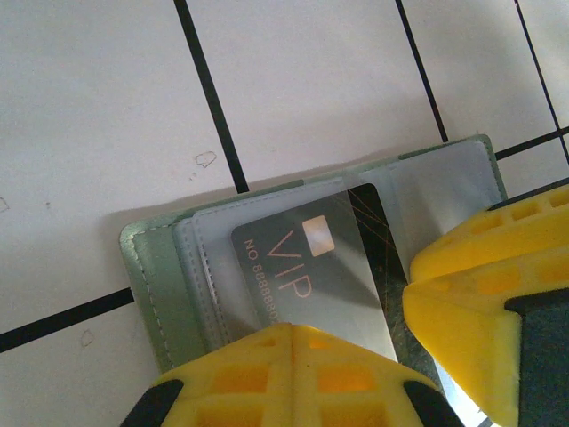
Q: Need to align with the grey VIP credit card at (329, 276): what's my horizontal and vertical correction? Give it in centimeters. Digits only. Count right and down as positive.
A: 1.2, -0.9
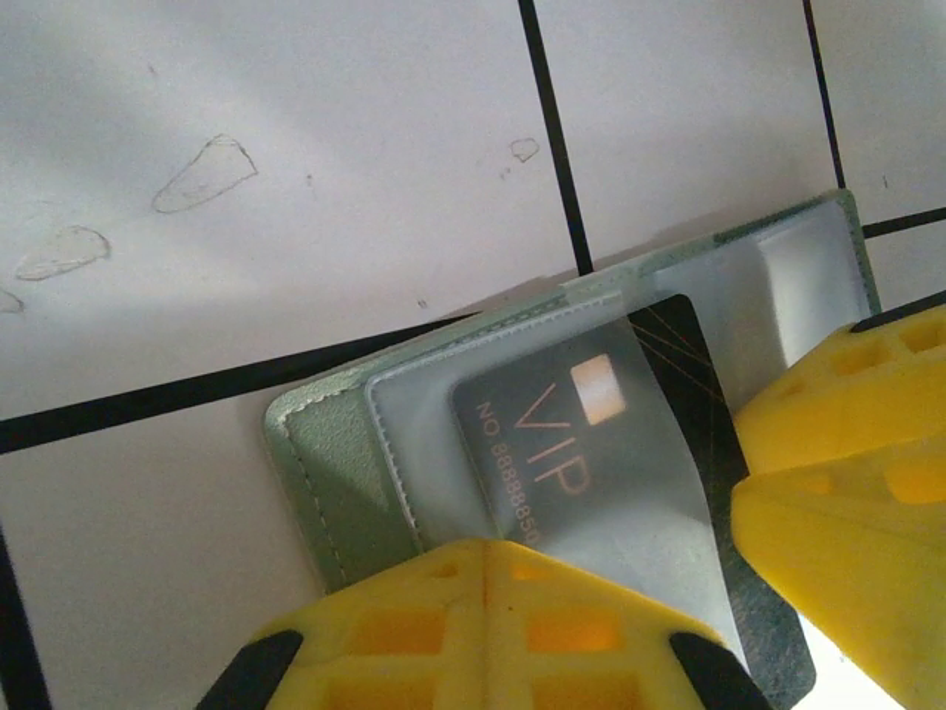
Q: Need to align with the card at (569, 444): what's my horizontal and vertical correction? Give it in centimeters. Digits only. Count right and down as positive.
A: 1.6, -1.4
